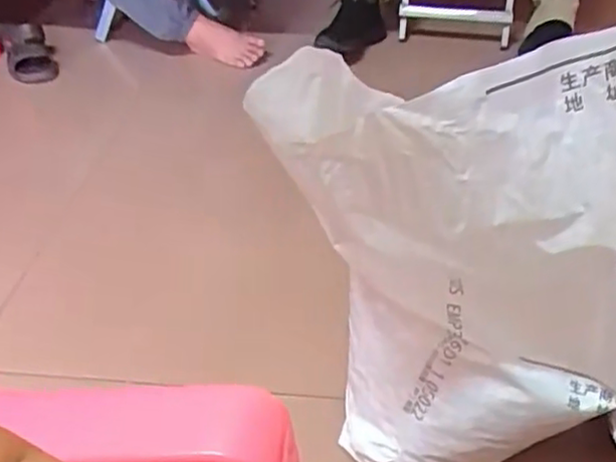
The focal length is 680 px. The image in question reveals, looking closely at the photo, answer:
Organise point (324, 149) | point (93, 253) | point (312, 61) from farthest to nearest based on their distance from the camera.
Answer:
point (93, 253), point (312, 61), point (324, 149)

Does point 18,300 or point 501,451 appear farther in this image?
point 18,300

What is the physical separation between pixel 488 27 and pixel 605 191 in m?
1.305

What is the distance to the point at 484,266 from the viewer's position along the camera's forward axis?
62.4 centimetres

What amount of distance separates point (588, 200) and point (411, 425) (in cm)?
36.5

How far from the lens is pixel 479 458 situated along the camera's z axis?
78.1 cm

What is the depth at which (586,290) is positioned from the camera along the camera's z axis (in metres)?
0.609

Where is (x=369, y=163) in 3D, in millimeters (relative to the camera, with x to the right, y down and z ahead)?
(47, -52, 516)

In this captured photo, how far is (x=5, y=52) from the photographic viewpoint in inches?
65.40

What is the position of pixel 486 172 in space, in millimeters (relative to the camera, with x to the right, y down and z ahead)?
(140, -46, 526)

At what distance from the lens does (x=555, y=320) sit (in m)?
0.662

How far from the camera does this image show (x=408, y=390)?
790mm

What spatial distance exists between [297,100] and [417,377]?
1.192 ft

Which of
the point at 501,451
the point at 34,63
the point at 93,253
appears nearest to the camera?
the point at 501,451

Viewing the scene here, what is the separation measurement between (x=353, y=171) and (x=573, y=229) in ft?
0.631

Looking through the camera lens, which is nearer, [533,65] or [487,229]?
[533,65]

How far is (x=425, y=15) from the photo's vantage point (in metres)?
1.672

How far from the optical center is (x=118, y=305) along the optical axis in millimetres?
1924

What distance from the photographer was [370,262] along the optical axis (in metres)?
0.755

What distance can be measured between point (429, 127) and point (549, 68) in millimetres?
102

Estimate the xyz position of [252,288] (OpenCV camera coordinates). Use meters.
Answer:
(-0.147, 0.156, 1.867)

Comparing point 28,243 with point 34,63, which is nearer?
point 34,63

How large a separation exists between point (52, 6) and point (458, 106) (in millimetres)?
1754
